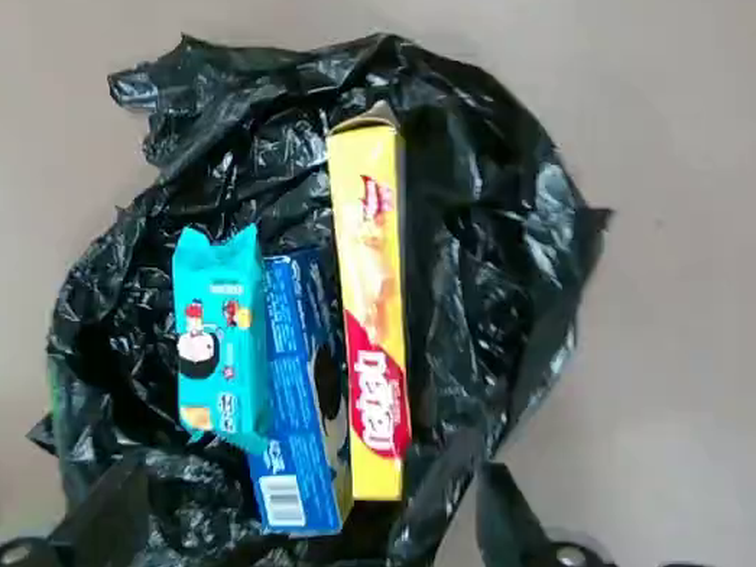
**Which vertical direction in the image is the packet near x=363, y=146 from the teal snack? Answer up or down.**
Up

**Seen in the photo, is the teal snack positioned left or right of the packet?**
Left

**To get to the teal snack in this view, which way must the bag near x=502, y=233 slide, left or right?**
Left

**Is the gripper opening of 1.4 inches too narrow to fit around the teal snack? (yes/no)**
Yes

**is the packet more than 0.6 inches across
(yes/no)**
Yes

